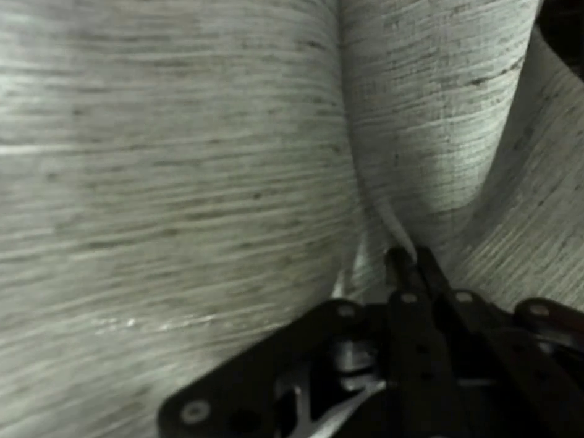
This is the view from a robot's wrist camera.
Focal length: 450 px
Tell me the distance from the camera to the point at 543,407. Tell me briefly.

Around 76 millimeters.

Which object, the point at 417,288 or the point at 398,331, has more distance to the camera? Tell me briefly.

That's the point at 417,288.

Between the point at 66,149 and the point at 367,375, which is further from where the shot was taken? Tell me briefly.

My answer is the point at 367,375.

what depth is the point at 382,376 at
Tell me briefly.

The depth is 124 millimeters.

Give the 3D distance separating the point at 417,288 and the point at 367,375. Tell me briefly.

That's roughly 28 millimeters.

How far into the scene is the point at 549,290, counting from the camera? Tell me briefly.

Around 147 millimeters.

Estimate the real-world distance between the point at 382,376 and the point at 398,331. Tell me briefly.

Around 28 millimeters.

